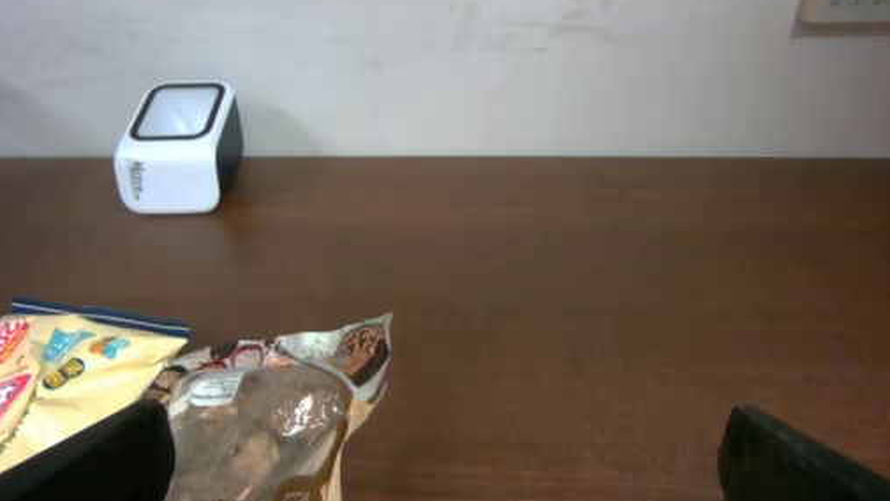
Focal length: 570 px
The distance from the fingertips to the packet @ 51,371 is 28.9 cm.
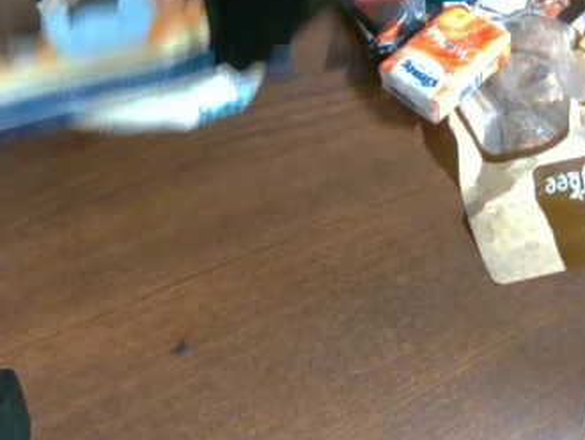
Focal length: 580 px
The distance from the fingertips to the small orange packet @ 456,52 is 32.2 cm.
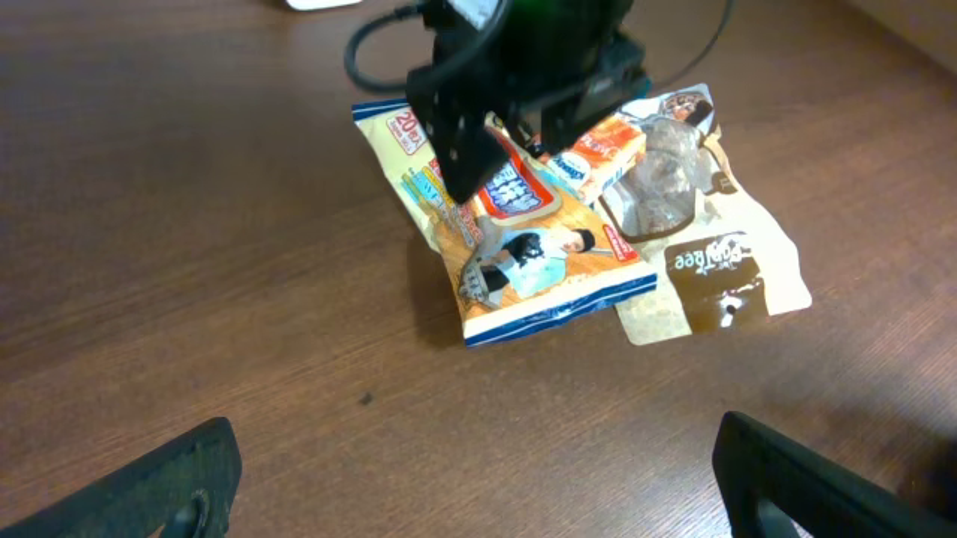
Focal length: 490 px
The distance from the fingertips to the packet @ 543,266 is 22.3 cm.
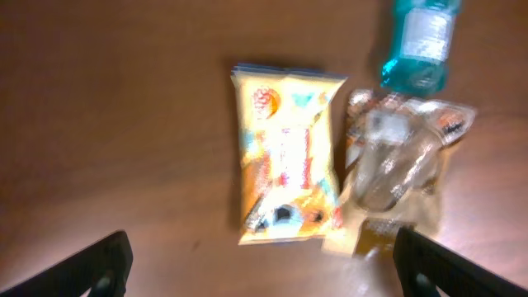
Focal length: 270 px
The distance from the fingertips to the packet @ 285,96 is 24.3 cm.
